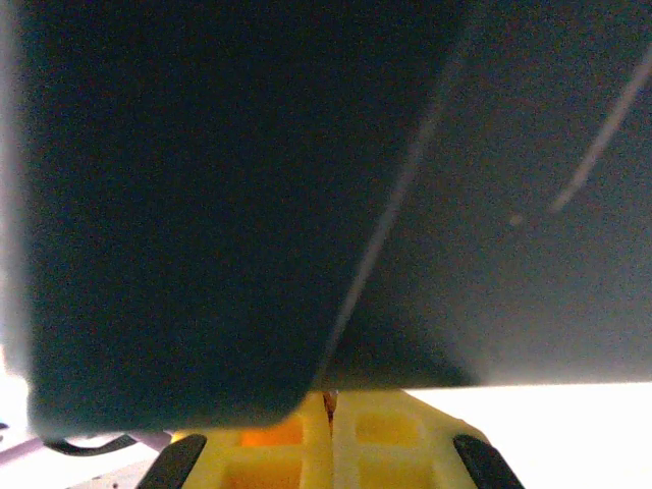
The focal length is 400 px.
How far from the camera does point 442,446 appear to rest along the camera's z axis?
0.198 feet

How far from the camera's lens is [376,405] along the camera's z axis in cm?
7.3

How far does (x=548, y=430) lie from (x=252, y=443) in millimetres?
129

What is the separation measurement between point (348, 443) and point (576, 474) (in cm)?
12.2

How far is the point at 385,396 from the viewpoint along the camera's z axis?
0.244 ft

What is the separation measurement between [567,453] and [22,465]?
1.104ft

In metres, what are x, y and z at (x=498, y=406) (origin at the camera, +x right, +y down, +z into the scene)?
(0.076, 0.070, 0.172)

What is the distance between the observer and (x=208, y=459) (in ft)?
0.187

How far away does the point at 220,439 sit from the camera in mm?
62

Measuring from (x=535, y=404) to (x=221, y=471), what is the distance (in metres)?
0.136

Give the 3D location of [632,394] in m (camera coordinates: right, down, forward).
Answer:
(0.087, 0.042, 0.111)

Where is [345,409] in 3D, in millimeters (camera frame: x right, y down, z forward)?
(4, 29, 71)

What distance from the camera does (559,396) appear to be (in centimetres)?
13.7

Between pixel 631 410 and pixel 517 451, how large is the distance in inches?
2.61

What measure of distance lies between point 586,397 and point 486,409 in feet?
0.200

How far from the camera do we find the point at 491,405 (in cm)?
17.7

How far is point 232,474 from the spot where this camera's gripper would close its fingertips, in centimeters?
3.7

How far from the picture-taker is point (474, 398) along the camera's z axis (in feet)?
0.621

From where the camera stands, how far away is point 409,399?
2.93 inches
